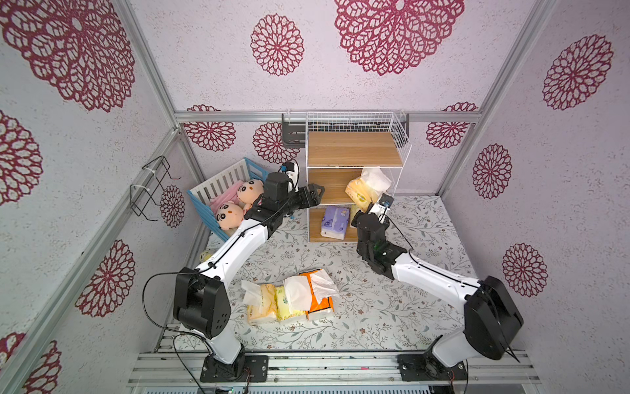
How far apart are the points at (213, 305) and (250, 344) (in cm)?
44.2
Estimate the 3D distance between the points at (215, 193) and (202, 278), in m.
0.671
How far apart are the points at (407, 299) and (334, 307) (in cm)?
27.1
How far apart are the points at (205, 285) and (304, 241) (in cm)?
60.5
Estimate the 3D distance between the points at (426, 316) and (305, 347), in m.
0.437
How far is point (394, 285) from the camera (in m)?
0.936
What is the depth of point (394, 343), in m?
0.806
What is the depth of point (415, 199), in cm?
123.8
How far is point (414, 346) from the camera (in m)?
0.801
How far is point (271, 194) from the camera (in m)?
0.628
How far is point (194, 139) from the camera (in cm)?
103.8
